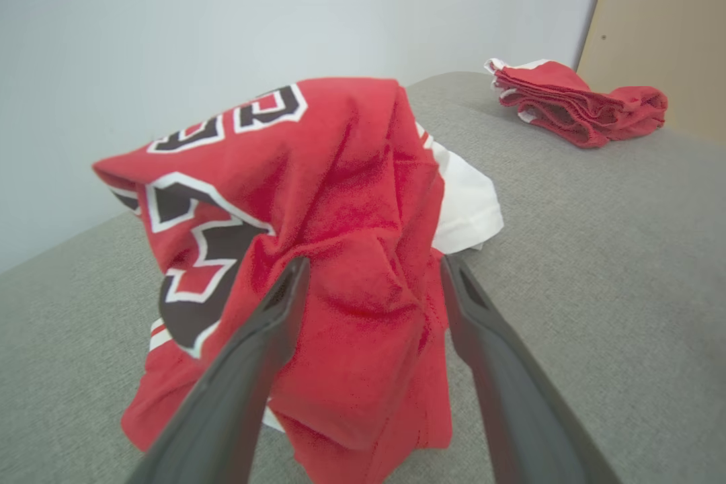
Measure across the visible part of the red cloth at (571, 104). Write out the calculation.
Real size ≈ 18.6 cm
Edges: (494, 85), (658, 127)
Apparent size = √((658 - 494)² + (127 - 85)²) = 169 px
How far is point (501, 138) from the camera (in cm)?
33.7
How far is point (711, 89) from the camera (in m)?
0.793
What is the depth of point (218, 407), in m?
0.060
